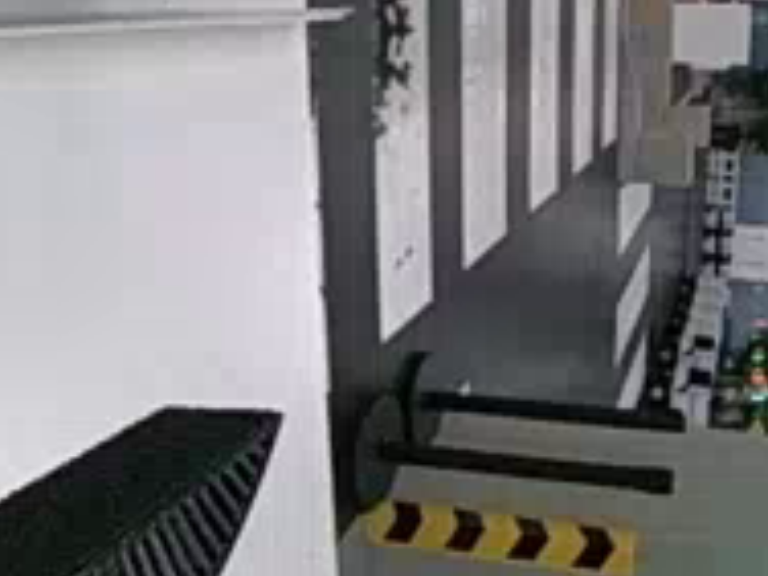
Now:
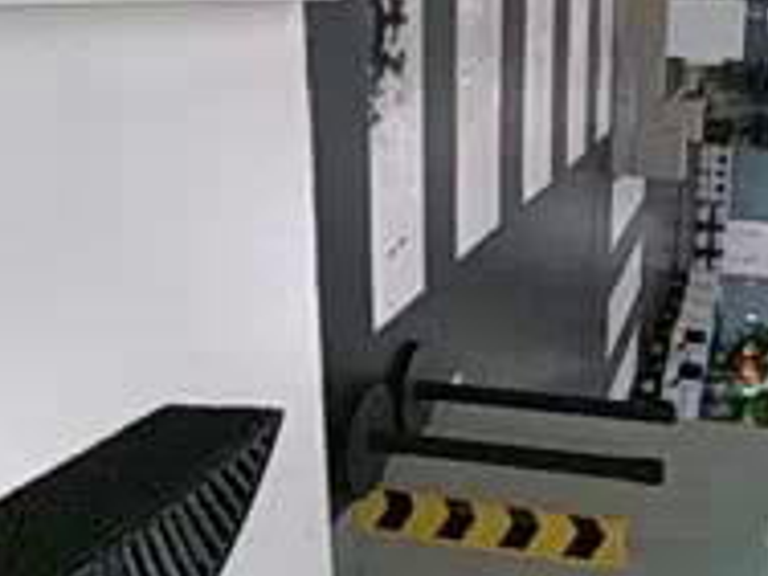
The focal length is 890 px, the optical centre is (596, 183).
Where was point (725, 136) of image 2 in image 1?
[731, 141]
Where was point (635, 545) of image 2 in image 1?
[644, 555]
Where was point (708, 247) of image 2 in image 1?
[716, 252]
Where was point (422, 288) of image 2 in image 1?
[430, 298]
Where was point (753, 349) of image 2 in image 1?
[762, 354]
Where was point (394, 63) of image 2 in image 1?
[399, 73]
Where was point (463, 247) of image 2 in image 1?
[470, 256]
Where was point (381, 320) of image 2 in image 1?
[389, 331]
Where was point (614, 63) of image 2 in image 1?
[620, 70]
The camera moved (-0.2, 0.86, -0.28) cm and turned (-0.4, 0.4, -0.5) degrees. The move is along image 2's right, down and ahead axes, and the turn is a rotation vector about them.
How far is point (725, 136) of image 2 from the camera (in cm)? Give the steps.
Match in image 1: (731, 141)
Lens distortion: small
Corrected for the turn = (731, 141) rotated by (0.4, -0.4, 0.5) degrees = (725, 136)
Parallax in x = 725 - 725 = 0 px, too small to triangulate
Depth ≈ 1393.1 cm
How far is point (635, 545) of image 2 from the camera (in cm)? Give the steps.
Match in image 1: (644, 555)
Lens distortion: small
Corrected for the turn = (644, 555) rotated by (0.4, -0.4, 0.5) degrees = (634, 548)
Parallax in y = 548 - 545 = 3 px, too small to triangulate
Depth ≈ 246.2 cm
